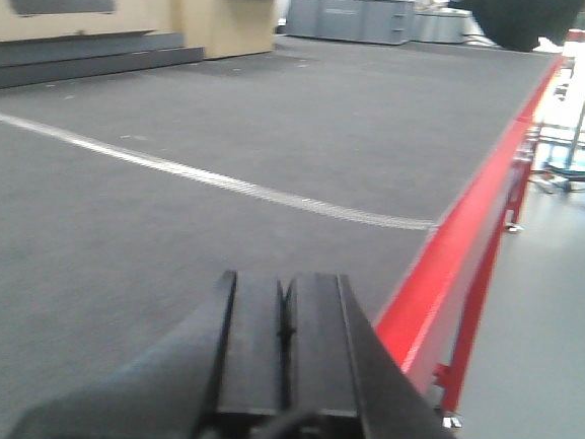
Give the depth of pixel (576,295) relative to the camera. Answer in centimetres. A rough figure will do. 200 centimetres
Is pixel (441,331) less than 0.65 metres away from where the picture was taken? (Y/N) Y
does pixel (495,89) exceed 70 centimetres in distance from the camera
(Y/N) Y
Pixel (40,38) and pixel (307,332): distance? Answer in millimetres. 1161 millimetres
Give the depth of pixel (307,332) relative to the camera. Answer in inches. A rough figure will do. 4 inches
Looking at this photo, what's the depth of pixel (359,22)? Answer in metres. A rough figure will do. 2.48 metres
